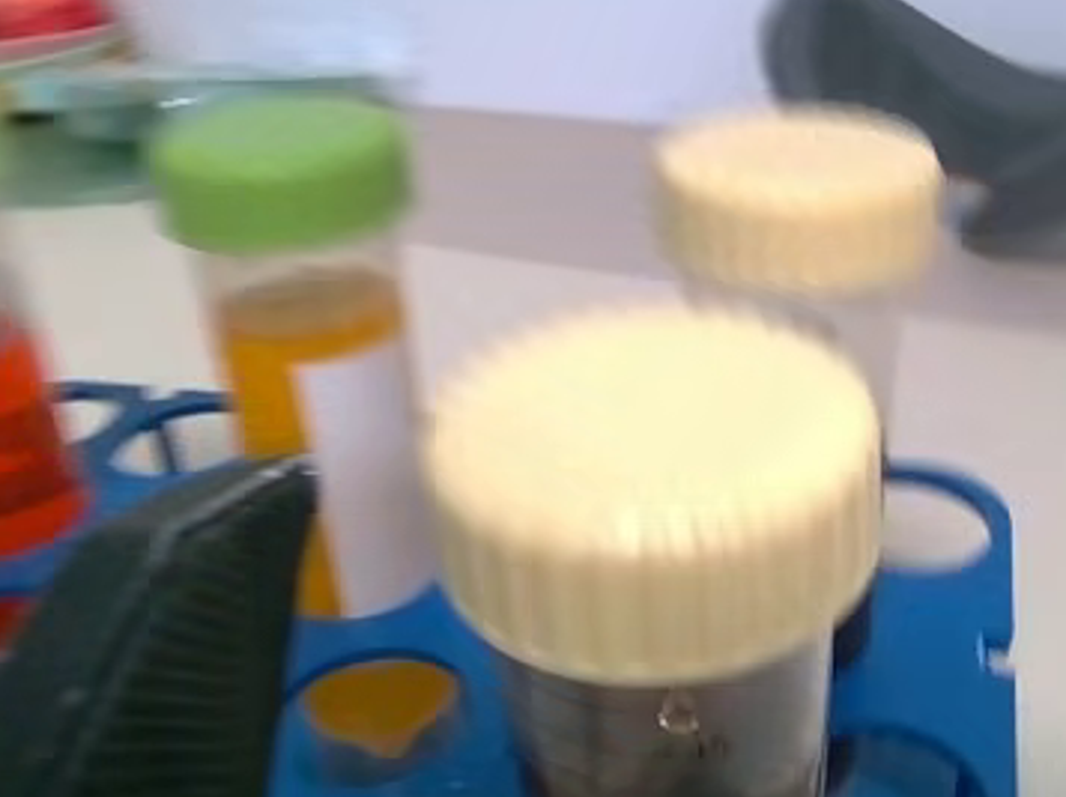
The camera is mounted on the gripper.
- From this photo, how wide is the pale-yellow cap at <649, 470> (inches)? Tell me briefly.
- About 1.3 inches, judging by the image.
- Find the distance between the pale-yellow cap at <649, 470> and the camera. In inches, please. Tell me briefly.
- Looks like 3.4 inches.
